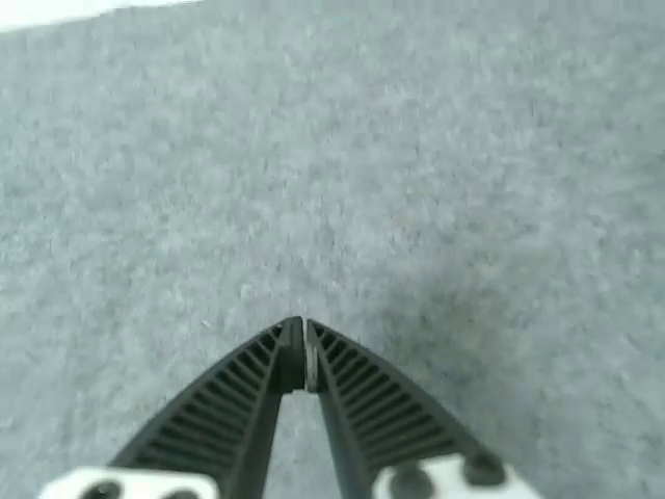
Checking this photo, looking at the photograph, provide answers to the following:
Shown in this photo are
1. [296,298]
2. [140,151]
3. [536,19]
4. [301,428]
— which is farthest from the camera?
[536,19]

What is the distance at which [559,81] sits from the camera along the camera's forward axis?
339 millimetres

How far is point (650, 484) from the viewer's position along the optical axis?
206mm

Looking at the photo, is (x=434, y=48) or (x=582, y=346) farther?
(x=434, y=48)

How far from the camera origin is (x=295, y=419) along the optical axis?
0.232 metres

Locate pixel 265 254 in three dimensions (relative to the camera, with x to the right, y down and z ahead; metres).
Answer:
(-0.039, 0.001, 0.281)

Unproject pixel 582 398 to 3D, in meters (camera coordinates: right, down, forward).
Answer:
(0.121, 0.071, 0.228)

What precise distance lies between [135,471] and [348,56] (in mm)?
353

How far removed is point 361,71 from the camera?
1.182 ft

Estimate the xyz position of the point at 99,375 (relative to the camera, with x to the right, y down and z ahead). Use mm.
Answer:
(-123, 65, 249)

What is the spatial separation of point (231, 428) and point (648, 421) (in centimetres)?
21.8

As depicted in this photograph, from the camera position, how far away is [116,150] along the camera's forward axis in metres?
0.333

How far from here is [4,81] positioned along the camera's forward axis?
39.3cm

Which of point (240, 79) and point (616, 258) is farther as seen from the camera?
point (240, 79)

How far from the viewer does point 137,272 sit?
280 mm

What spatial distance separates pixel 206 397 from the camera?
9.7cm

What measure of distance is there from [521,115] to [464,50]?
7.7 centimetres

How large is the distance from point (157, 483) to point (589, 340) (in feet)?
0.767

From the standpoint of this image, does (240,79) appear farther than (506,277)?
Yes

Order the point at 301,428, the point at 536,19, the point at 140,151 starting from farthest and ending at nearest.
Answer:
1. the point at 536,19
2. the point at 140,151
3. the point at 301,428

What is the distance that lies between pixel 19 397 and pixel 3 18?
15.26 inches

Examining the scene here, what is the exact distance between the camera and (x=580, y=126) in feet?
1.040

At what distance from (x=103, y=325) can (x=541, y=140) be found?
0.969 feet
